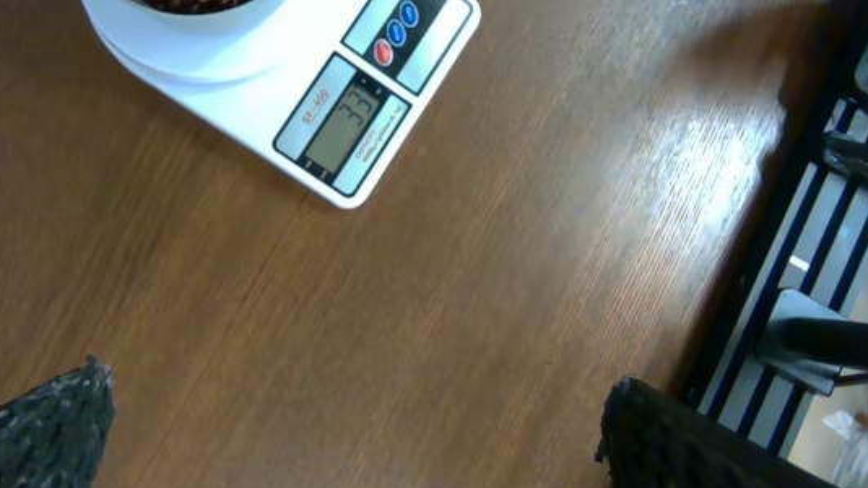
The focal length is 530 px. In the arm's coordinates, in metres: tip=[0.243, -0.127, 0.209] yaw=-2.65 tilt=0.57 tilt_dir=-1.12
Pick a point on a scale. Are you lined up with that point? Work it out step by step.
Scale: at (312, 83)
Spot straight below the gripper: (354, 315)
Offset right in the image ~ -0.025 m
Offset up in the image ~ 0.133 m
Image right, in the arm's axes = (cos(yaw), sin(yaw)) = (cos(-2.65), sin(-2.65)) = (-0.882, -0.472)
Image up, in the arm's axes = (-sin(yaw), cos(yaw)) = (0.472, -0.882)
Move = offset right * image right + offset up * image up = -0.025 * (-0.882, -0.472) + 0.133 * (0.472, -0.882) = (0.085, -0.106) m
Target = tip + move = (0.243, -0.127) + (0.085, -0.106) = (0.328, -0.233) m
Length of the move = sqrt(0.085**2 + (-0.106)**2) = 0.136 m
Lined up (within 0.02 m)? 0.136 >= 0.02, so no
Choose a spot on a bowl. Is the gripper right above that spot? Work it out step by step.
Bowl: at (262, 5)
Spot straight below the gripper: (354, 315)
Offset right in the image ~ -0.047 m
Offset up in the image ~ 0.152 m
Image right, in the arm's axes = (cos(yaw), sin(yaw)) = (cos(-2.65), sin(-2.65)) = (-0.882, -0.472)
Image up, in the arm's axes = (-sin(yaw), cos(yaw)) = (0.472, -0.882)
Move = offset right * image right + offset up * image up = -0.047 * (-0.882, -0.472) + 0.152 * (0.472, -0.882) = (0.113, -0.112) m
Target = tip + move = (0.243, -0.127) + (0.113, -0.112) = (0.356, -0.239) m
Length of the move = sqrt(0.113**2 + (-0.112)**2) = 0.159 m
Lined up (within 0.02 m)? 0.159 >= 0.02, so no
